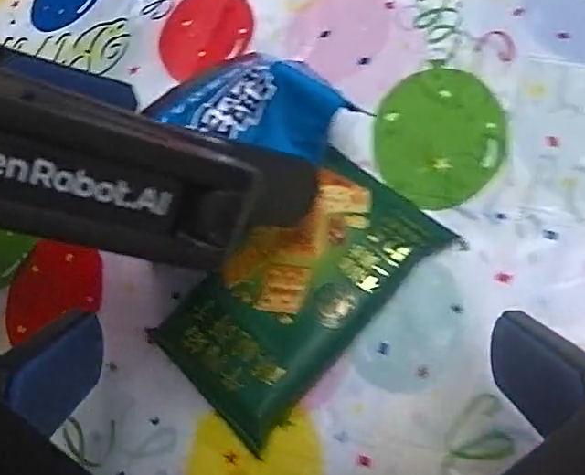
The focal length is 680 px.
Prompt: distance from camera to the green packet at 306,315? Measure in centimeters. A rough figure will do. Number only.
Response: 20

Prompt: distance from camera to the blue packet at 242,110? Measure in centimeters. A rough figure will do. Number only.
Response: 19

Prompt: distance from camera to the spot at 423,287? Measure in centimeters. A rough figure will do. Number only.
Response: 20

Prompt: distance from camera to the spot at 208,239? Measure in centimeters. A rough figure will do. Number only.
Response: 13

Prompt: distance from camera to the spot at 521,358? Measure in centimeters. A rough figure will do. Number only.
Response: 12

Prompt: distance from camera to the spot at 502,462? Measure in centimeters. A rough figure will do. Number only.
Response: 18

